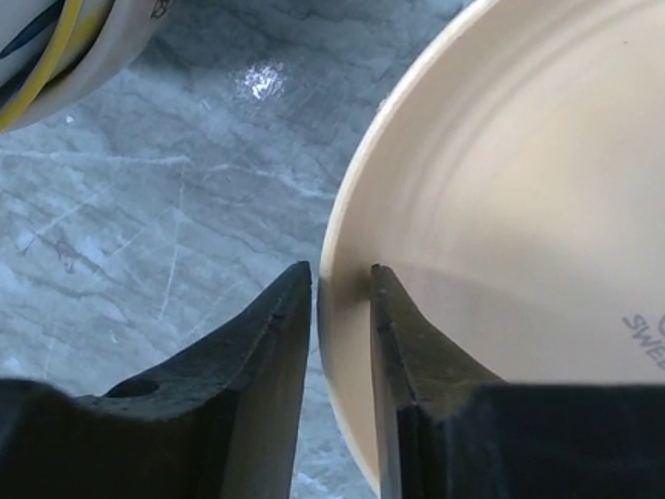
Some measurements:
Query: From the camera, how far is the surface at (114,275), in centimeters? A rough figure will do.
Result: 24 cm, roughly.
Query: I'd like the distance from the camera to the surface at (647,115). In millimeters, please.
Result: The surface at (647,115) sits about 132 mm away.
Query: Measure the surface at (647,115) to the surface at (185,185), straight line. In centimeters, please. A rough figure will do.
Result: They're about 15 cm apart.
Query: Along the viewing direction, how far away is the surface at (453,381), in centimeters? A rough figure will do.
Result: Roughly 8 cm.
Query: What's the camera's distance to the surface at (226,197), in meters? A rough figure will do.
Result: Roughly 0.21 m.
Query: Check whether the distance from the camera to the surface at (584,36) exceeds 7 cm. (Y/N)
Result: Y
